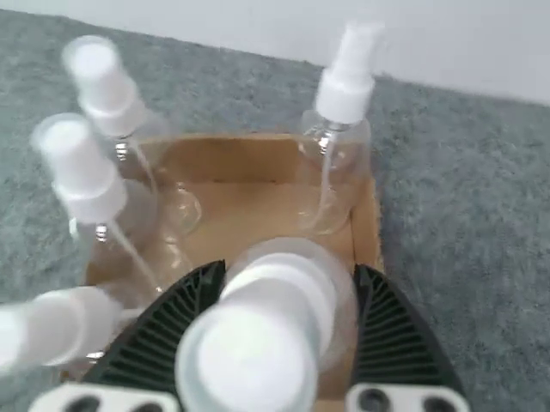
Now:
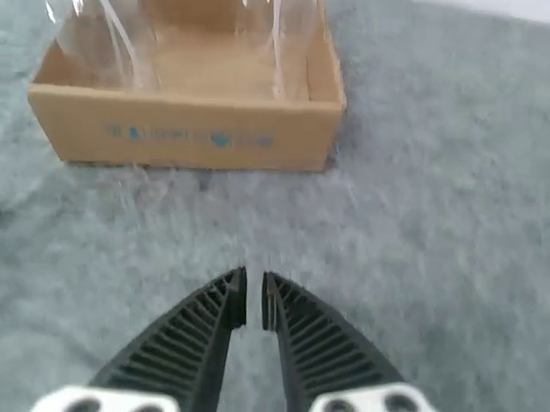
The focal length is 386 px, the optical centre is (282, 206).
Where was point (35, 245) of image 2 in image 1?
out of view
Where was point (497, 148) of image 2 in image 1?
out of view
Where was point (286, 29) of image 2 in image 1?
[340, 192]
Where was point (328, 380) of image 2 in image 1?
on the gripper
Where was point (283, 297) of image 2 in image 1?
on the gripper
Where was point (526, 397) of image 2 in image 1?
out of view
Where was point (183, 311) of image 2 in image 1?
on the gripper
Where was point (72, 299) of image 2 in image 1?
out of view
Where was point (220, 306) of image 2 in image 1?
on the gripper
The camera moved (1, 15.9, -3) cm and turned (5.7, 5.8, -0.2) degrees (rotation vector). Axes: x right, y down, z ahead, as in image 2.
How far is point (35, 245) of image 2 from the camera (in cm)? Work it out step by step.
Match in image 1: out of view, so can't triangulate
Estimated depth ≈ 21.1 cm
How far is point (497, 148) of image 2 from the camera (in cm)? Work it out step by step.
Match in image 1: out of view, so can't triangulate
Estimated depth ≈ 30.7 cm
